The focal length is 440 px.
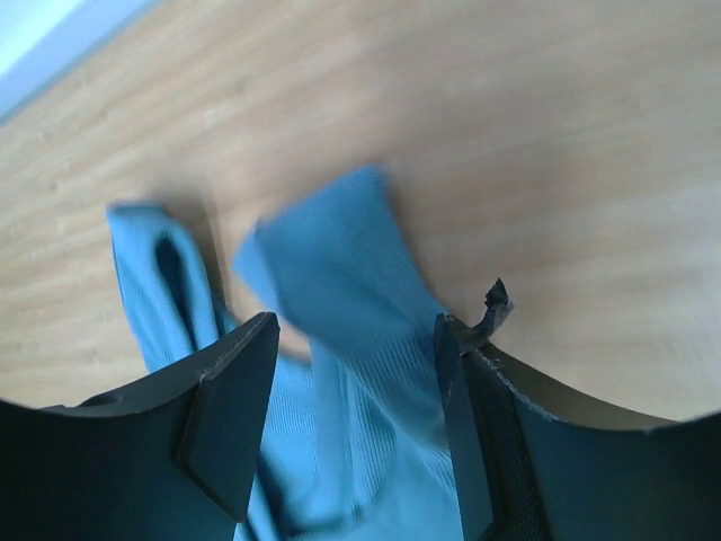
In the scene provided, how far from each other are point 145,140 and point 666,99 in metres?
0.21

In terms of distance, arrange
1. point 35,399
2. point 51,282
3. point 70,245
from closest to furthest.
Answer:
point 70,245, point 51,282, point 35,399

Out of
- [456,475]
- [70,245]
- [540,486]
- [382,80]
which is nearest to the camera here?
[540,486]

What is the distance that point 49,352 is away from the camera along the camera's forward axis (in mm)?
316

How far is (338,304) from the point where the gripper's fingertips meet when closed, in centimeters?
1.7

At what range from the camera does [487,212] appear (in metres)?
0.15

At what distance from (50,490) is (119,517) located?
0.02m

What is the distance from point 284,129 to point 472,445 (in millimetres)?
135

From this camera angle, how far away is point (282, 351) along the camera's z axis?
0.20 m

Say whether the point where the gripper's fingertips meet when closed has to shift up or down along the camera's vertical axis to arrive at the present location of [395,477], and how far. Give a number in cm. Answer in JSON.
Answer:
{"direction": "down", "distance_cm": 6.5}

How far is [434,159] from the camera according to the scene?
15.1 centimetres

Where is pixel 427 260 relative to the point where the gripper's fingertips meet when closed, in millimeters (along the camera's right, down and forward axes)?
(26, -21, 11)

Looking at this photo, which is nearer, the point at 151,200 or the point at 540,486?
the point at 540,486

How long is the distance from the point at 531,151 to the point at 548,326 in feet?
0.19

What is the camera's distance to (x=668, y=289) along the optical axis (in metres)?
0.13

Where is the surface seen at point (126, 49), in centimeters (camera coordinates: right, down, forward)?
(-11.3, -10.6, 20.9)

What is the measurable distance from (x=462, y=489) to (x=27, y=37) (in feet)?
0.99

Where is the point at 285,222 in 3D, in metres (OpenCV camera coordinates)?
(-0.030, -0.018, 0.172)

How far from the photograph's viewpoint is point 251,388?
114 millimetres

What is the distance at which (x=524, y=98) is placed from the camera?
0.13m

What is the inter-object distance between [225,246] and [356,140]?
0.08 metres

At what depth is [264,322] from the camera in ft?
0.42

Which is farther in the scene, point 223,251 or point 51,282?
point 51,282

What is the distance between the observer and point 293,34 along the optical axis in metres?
0.17

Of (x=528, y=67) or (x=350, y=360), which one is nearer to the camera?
(x=528, y=67)

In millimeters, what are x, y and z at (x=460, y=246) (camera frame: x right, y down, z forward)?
(34, -8, 153)

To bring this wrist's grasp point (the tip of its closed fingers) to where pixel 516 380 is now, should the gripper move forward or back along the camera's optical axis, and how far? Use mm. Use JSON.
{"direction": "back", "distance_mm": 62}
